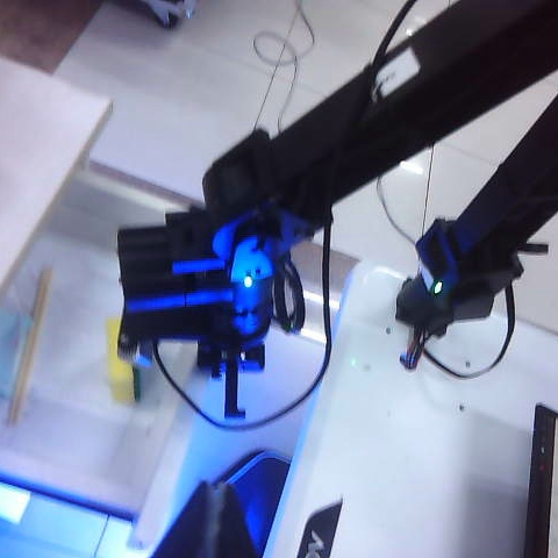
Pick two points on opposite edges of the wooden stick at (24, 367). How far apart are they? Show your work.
Real size: about 19.0 cm
Edge pixels: (12, 423), (48, 269)
Apparent size = sqrt((48 - 12)^2 + (423 - 269)^2) = 158 px
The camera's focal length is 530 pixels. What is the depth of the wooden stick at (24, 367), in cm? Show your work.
Distance from the camera = focal length * real size / apparent size = 530 * 19.0 / 158 = 63.7 cm
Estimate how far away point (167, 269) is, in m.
0.354
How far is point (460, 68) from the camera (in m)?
0.248
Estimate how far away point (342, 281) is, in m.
1.487
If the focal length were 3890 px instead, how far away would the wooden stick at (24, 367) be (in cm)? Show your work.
Distance from the camera = focal length * real size / apparent size = 3890 * 19.0 / 158 = 467.8 cm
